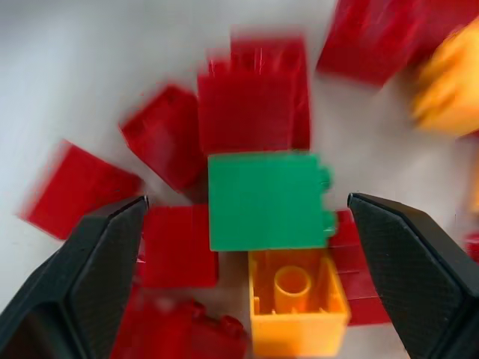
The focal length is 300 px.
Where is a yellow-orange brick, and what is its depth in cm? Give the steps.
Position in the image: (446, 104)
Opposite edges: (446, 39), (446, 132)
Apparent size = 132 - 39 = 93 px
Actual size ~ 3.5 cm
Depth = focal length * actual size / apparent size = 300 * 3.5 / 93 = 11.3 cm
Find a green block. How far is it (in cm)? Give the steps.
Position in the image: (265, 194)
Opposite edges: (208, 203), (321, 199)
Apparent size = sqrt((321 - 208)**2 + (203 - 199)**2) = 113 px
Actual size ~ 3.7 cm
Depth = focal length * actual size / apparent size = 300 * 3.7 / 113 = 9.8 cm
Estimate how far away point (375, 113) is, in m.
0.13
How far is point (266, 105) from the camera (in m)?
0.10
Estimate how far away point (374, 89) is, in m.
0.13
